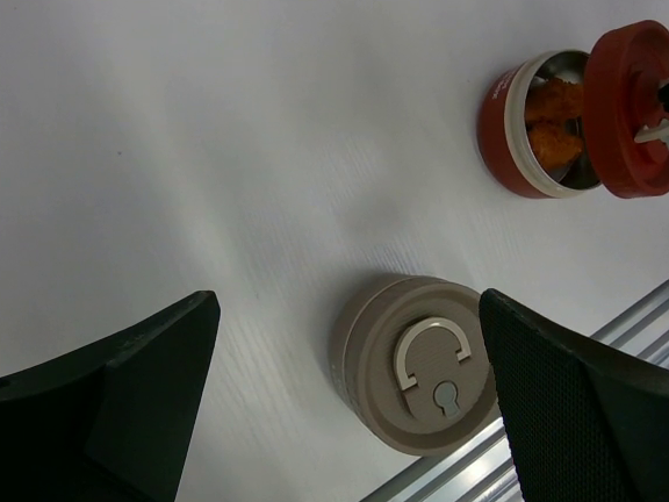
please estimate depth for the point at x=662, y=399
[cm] Approx. 6.2 cm.
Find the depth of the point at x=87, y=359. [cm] Approx. 9.1 cm.
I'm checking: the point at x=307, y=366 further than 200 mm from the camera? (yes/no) Yes.
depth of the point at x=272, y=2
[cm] Approx. 31.2 cm.
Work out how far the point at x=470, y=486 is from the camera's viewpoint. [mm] Approx. 384 mm.
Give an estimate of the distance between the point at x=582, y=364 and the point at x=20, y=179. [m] Approx. 0.300 m.
